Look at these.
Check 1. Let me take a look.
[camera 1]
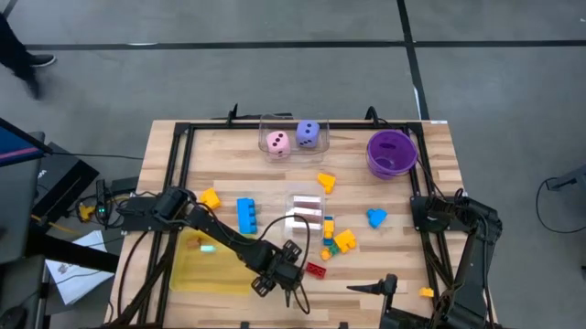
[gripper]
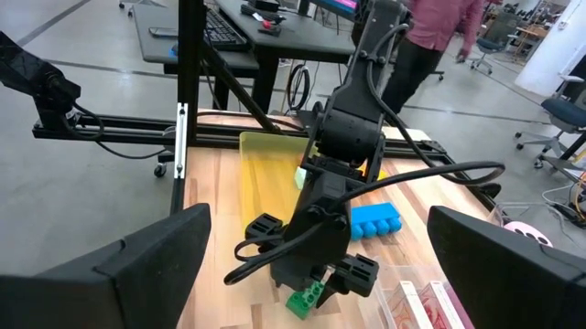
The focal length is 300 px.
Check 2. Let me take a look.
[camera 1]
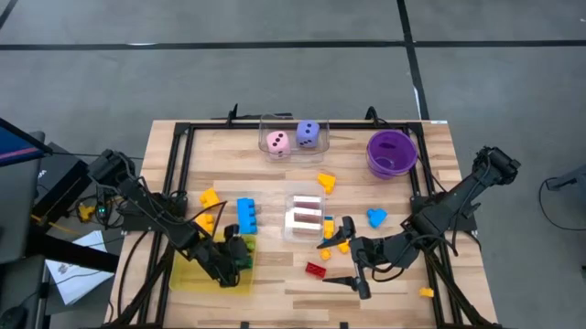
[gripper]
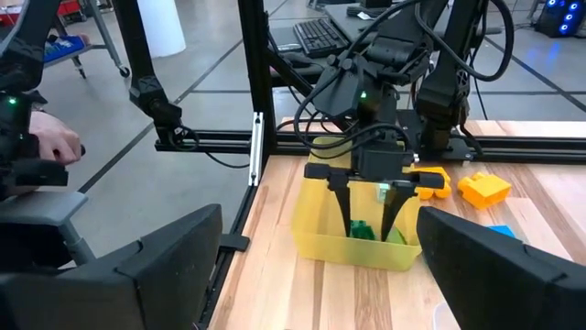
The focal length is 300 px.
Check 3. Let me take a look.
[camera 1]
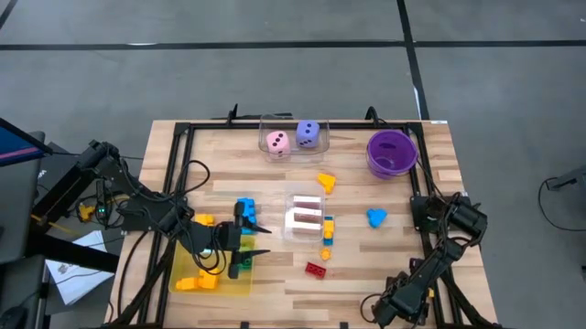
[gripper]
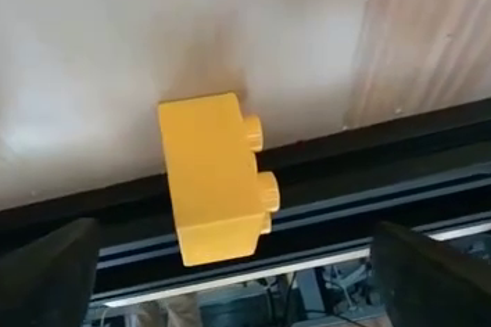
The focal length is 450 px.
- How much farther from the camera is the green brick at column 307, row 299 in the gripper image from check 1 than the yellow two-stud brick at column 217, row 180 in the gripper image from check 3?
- 31.9 cm
